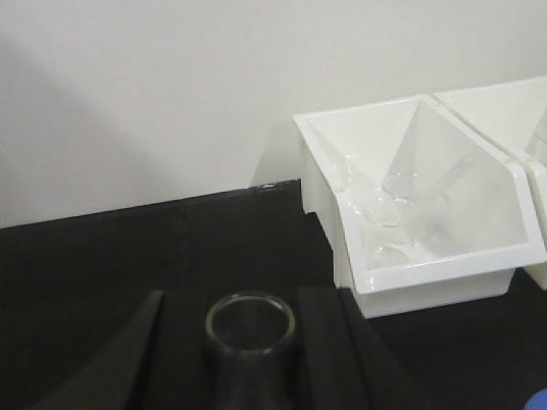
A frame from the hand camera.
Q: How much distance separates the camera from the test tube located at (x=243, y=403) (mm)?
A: Approx. 93 millimeters
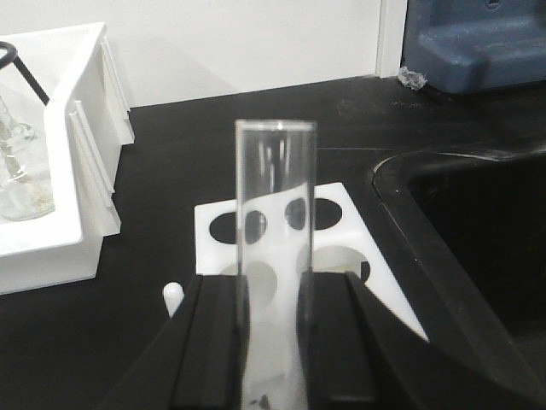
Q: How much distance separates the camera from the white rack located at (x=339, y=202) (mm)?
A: Approx. 262 millimeters
